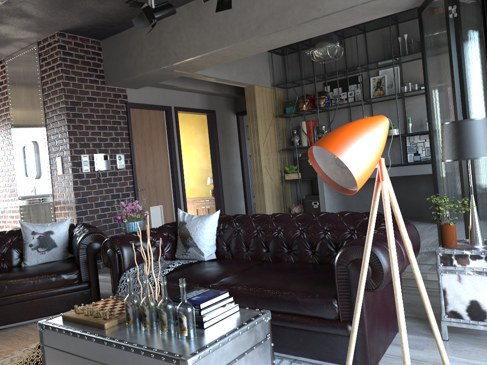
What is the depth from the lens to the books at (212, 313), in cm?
234.2
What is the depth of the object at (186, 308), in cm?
206.1
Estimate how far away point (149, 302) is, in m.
2.176
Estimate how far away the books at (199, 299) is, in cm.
235.1
